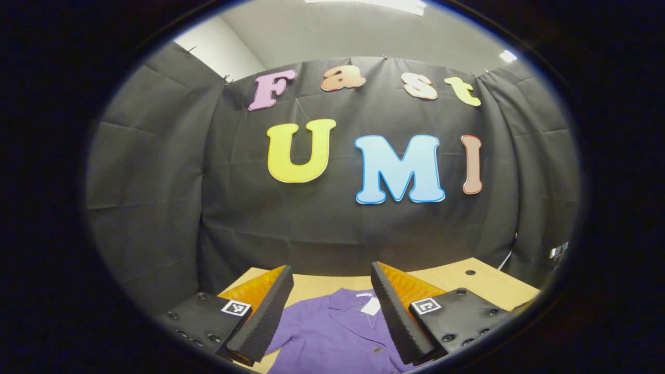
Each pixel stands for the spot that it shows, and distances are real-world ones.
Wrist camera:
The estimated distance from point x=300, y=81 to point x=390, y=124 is 489 mm.
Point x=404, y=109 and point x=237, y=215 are 934 mm apart.
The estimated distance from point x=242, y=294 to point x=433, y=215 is 708 mm.
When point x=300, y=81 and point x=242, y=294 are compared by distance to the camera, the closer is point x=242, y=294.
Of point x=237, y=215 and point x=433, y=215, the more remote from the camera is point x=237, y=215.
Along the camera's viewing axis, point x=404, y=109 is 567 mm out.
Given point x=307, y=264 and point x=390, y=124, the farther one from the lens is point x=307, y=264.
